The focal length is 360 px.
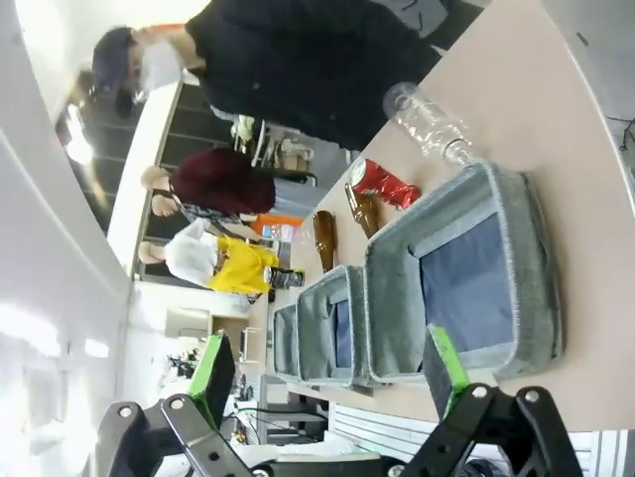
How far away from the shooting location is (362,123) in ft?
2.989

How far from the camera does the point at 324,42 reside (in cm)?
74.5

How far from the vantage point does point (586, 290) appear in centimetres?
28.7

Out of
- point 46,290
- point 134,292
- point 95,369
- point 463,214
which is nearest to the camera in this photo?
point 463,214

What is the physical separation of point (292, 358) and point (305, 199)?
62.40 inches

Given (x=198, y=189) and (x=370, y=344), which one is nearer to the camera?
(x=370, y=344)

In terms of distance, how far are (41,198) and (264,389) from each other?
2.233 m

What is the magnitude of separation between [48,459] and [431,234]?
11.109 ft

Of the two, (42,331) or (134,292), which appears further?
(134,292)

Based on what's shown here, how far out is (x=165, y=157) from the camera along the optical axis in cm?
459.4

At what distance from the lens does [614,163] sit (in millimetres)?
264

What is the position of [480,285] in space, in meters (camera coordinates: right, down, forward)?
(0.208, 0.051, 0.430)

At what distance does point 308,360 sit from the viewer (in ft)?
2.728

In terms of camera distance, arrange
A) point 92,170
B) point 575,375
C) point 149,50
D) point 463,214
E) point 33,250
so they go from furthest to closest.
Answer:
point 92,170 → point 33,250 → point 149,50 → point 463,214 → point 575,375

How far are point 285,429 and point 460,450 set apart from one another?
249.2 centimetres

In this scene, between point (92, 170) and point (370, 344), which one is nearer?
point (370, 344)

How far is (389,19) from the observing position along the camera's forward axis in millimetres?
753

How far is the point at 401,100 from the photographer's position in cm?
67.0

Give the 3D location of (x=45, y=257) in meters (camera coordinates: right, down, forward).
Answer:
(-2.248, 0.096, 2.369)

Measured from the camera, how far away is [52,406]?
2305 mm

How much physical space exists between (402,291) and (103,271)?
438.3cm

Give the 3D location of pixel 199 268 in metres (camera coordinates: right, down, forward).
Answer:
(-0.904, 0.172, 2.646)

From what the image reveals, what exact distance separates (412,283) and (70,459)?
12.407 ft
